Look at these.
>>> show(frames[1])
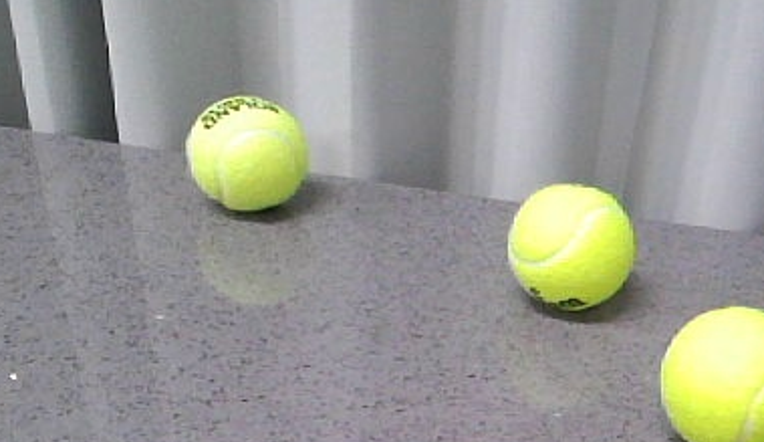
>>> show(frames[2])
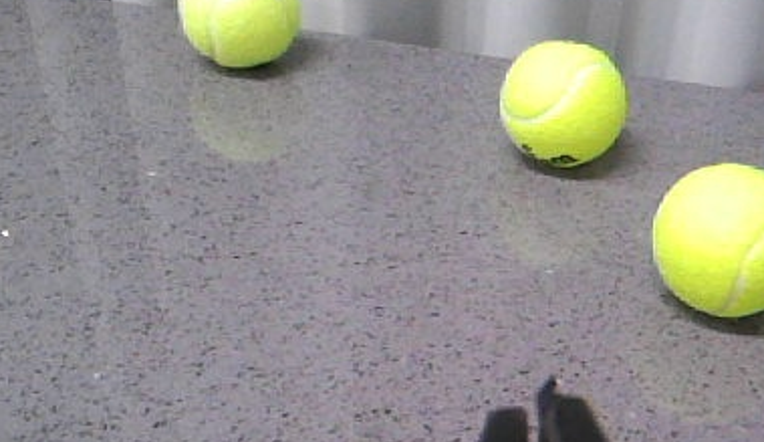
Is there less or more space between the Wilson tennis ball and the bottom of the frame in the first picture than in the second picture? Less.
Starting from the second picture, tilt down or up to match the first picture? Up.
